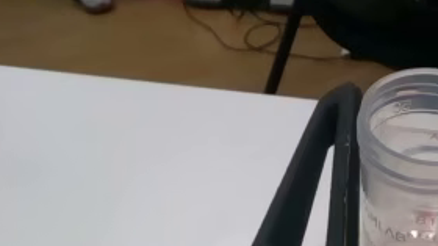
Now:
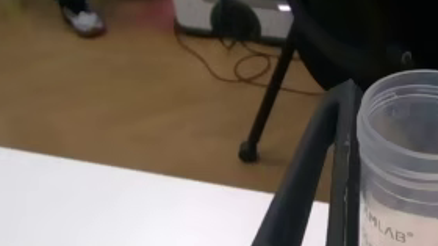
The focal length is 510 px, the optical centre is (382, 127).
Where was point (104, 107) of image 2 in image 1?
hidden
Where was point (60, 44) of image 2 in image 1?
[68, 21]
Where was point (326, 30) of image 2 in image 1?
out of view
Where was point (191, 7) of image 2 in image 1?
out of view
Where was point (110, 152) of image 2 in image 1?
hidden
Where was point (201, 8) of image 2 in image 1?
out of view
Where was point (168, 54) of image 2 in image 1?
[176, 26]
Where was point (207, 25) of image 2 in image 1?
out of view
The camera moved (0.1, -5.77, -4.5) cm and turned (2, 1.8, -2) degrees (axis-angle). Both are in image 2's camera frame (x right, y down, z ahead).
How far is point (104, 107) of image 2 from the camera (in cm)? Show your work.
Match in image 1: hidden, so can't triangulate
Depth ~ 161.2 cm
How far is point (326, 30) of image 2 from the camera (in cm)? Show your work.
Match in image 1: out of view, so can't triangulate
Depth ~ 96.9 cm
